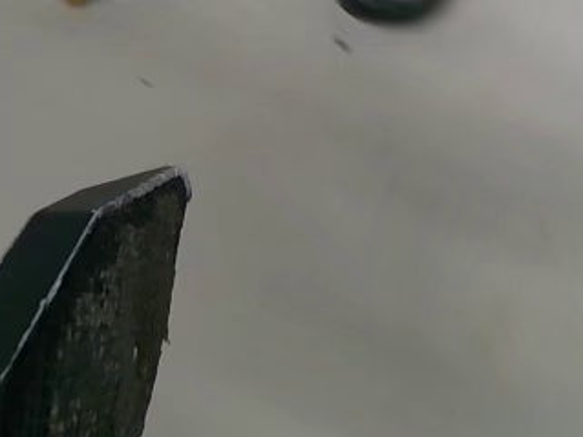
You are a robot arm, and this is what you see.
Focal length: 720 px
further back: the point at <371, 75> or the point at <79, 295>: The point at <371, 75>.
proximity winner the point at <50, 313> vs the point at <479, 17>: The point at <50, 313>.
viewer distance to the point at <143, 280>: 9 cm.
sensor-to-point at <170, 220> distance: 10 cm.
